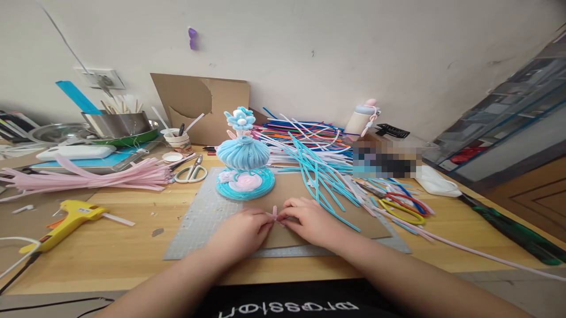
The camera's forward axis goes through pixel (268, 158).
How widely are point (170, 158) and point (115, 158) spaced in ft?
0.457

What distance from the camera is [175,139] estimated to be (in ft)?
1.543

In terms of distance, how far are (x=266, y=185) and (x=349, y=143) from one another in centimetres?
48.4

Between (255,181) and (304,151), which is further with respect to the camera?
(304,151)

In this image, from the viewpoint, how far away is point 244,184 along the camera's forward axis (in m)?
0.359

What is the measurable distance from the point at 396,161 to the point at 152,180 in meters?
0.812

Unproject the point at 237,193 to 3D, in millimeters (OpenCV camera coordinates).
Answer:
(-75, 112, 340)

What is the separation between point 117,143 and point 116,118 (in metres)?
0.104

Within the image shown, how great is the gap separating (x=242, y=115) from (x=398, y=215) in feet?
1.464

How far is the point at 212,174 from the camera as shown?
430 millimetres

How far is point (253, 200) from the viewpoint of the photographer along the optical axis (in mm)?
351

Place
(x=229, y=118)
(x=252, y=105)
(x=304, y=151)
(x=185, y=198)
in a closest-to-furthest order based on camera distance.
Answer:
(x=229, y=118)
(x=185, y=198)
(x=304, y=151)
(x=252, y=105)

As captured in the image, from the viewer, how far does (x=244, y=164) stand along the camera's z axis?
9.34 inches

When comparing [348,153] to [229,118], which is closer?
[229,118]

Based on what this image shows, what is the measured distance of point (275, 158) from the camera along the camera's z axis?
1.635 feet

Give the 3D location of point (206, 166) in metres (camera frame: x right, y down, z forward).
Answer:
(-0.204, 0.036, 0.458)

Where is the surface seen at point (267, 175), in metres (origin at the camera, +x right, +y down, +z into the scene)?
(-0.004, 0.062, 0.398)

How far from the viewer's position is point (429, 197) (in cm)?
38.7

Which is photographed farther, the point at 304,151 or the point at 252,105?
the point at 252,105

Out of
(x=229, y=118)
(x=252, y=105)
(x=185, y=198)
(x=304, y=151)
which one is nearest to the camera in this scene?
(x=229, y=118)

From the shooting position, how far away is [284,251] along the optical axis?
257 millimetres

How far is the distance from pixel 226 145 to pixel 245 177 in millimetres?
175

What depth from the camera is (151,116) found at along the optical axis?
21.35 inches
